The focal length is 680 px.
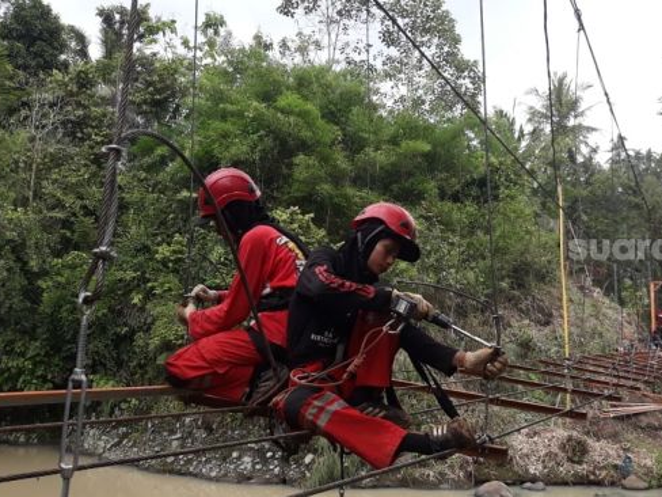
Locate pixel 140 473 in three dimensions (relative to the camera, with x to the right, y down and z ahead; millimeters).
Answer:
(-2156, 2541, 7711)

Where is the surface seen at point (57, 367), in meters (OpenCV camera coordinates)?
(-3.45, 1.50, 8.61)

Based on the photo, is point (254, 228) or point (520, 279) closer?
point (254, 228)

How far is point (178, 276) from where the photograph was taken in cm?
798

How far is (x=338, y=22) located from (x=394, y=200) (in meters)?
5.18

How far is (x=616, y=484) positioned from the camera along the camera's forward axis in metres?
7.07

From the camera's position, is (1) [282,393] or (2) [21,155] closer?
(1) [282,393]

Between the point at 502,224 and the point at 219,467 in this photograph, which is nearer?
the point at 219,467

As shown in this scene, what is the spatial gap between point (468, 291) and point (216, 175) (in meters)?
7.14

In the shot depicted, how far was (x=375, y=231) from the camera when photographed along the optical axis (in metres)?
1.87

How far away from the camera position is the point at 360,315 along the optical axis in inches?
76.7

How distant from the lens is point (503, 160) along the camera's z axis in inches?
454

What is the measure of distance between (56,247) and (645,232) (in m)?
15.8

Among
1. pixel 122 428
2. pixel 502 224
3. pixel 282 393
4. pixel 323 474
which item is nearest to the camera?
pixel 282 393

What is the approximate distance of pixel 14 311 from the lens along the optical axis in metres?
8.56

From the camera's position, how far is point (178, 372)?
6.43 ft

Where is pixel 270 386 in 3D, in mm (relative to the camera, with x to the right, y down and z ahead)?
(-172, 392, 1931)

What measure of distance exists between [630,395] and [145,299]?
5448 mm

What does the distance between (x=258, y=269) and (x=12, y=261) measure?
23.9ft

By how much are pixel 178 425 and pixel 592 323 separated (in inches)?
260

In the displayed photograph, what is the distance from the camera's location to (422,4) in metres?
12.1

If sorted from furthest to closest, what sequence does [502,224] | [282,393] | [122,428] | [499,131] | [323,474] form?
[499,131]
[502,224]
[122,428]
[323,474]
[282,393]

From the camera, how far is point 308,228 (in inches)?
311
